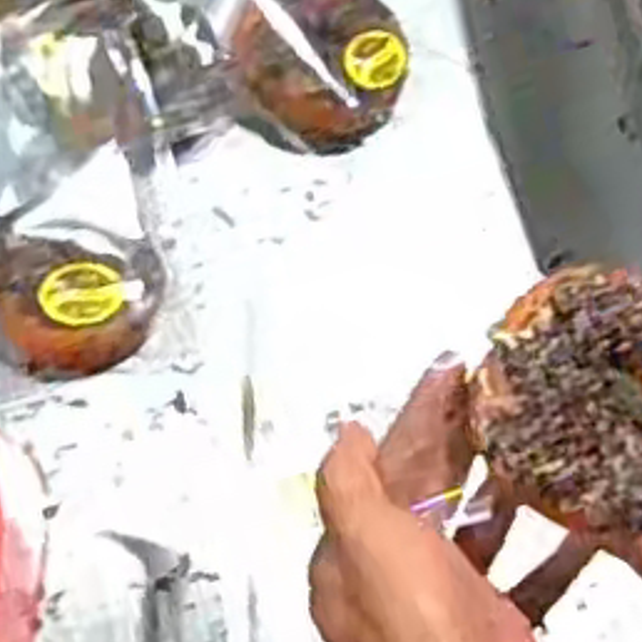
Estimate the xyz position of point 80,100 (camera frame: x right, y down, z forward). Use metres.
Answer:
(-0.130, -0.119, 0.758)

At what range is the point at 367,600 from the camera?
1.401 feet

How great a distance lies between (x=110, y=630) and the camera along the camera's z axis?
67.6 cm

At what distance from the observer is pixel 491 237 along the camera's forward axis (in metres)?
0.749

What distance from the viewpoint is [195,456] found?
2.333 feet

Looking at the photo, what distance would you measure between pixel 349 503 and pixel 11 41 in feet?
1.351

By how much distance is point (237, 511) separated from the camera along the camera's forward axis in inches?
27.45

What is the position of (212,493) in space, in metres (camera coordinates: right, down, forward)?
(-0.054, 0.086, 0.702)

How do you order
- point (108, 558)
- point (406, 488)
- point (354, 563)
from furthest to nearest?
point (108, 558), point (406, 488), point (354, 563)

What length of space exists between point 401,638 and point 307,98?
41.3 cm

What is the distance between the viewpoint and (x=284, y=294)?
744 millimetres

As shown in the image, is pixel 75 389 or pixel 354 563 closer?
pixel 354 563

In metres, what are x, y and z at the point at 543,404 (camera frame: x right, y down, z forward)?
(0.073, 0.027, 0.455)

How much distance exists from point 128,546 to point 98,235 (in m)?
0.167

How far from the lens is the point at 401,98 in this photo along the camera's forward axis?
0.778 metres

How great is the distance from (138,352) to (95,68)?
6.26 inches

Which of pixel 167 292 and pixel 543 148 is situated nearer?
pixel 167 292

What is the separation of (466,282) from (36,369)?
0.229m

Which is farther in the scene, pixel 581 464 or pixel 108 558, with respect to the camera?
pixel 108 558

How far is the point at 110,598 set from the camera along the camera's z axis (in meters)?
0.681

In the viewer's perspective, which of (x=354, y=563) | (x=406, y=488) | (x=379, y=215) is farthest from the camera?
(x=379, y=215)

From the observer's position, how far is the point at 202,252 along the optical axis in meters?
0.749

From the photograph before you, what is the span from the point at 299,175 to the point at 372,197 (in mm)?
41
